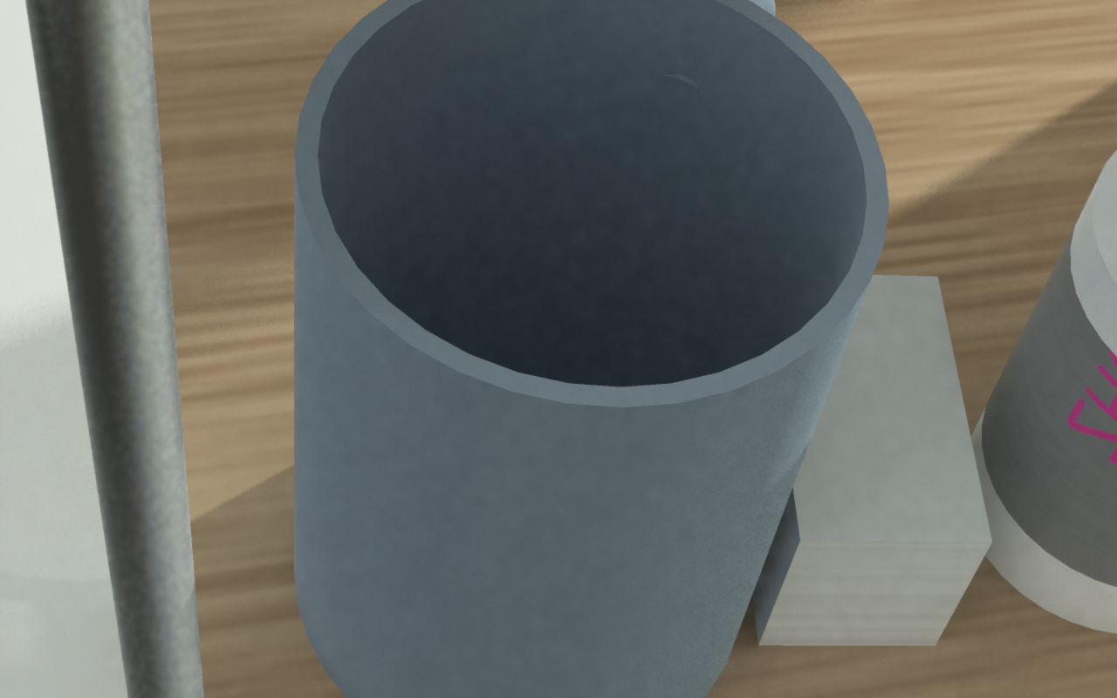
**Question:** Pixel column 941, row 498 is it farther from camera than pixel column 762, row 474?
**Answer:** Yes

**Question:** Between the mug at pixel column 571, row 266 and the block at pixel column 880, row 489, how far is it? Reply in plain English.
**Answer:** Best guess: 2.5 in.

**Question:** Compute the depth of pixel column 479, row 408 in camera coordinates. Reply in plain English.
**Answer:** About 9.8 in from the camera.

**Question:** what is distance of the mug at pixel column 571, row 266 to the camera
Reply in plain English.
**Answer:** I'd estimate 13.6 in.

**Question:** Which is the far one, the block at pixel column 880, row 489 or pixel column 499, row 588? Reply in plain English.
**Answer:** The block at pixel column 880, row 489, I'd say.

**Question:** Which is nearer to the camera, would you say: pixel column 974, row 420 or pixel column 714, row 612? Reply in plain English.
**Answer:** Pixel column 714, row 612 is in front.

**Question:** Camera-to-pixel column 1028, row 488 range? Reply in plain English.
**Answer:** 13.6 in.

